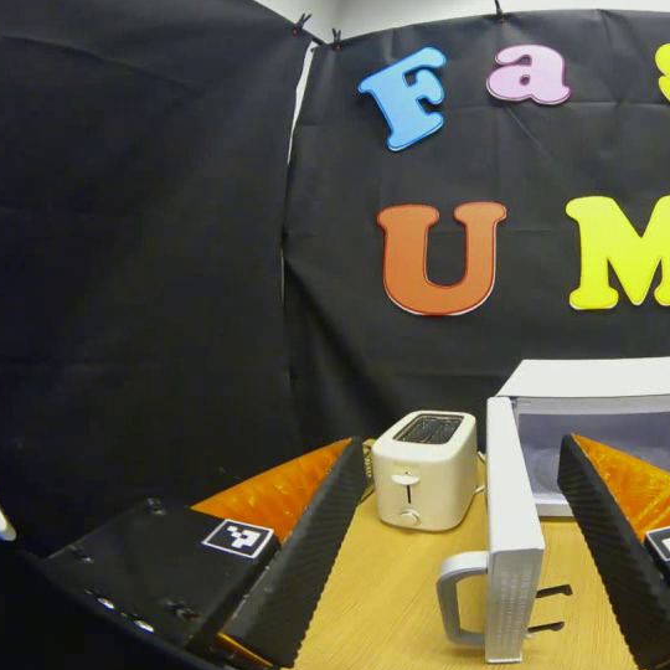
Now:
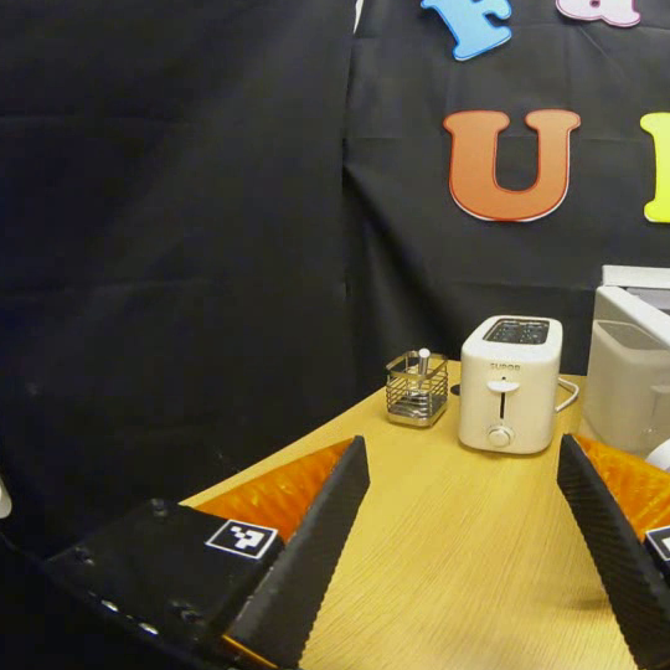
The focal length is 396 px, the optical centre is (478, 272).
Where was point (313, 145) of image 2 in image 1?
[256, 238]
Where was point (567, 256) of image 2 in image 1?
[496, 346]
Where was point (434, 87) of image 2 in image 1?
[370, 179]
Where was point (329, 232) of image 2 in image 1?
[273, 321]
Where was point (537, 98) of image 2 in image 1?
[466, 189]
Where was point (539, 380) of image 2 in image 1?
[439, 473]
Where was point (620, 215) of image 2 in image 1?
[547, 304]
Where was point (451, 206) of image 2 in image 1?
[385, 301]
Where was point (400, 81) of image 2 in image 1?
[337, 172]
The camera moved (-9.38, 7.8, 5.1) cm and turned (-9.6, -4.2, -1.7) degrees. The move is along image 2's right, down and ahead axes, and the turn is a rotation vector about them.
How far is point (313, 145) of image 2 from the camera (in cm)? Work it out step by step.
Same point in image 1: (256, 238)
Lens distortion: too large to triangulate
Depth by eye ≈ 82.3 cm
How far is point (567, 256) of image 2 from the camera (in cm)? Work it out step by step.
Same point in image 1: (496, 346)
Lens distortion: too large to triangulate
Depth by eye ≈ 82.7 cm
